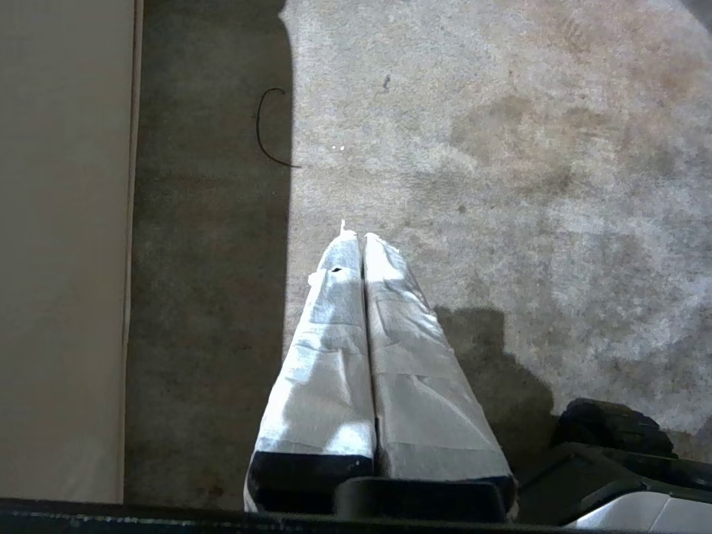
- the spot at [216, 225] z-depth: 54 cm
- the spot at [12, 308] depth: 24 cm
- measured depth of the spot at [541, 437]: 59 cm
- the spot at [535, 371] distance from viewpoint: 59 cm
- the spot at [248, 350] distance from viewpoint: 55 cm
- the spot at [284, 308] distance from viewpoint: 55 cm
